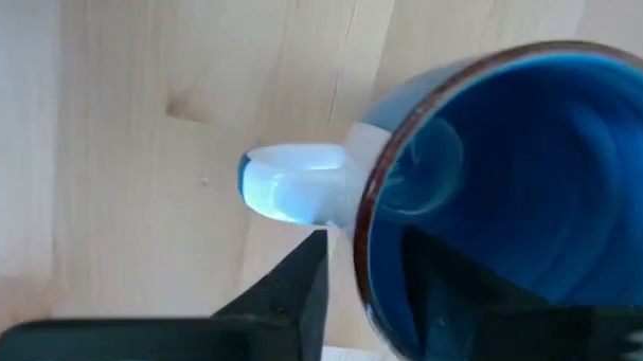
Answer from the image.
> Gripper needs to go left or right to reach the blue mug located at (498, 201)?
right
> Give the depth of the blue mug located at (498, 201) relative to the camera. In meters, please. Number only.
0.141
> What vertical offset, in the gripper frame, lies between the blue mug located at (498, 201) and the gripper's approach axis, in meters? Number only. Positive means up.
0.002
